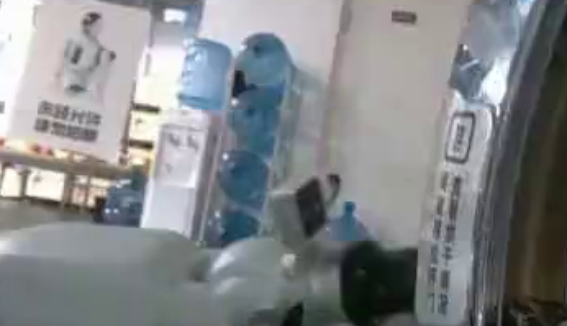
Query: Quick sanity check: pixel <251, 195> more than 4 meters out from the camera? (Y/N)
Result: N.
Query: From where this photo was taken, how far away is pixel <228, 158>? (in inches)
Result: Approx. 105.1 inches.
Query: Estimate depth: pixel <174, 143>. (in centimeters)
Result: Approx. 272.8 centimeters.
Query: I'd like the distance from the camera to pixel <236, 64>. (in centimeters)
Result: Approx. 265.1 centimeters.
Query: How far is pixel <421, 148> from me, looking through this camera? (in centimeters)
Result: Approx. 286.8 centimeters.
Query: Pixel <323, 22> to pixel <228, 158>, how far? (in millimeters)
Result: Approx. 871 millimeters.
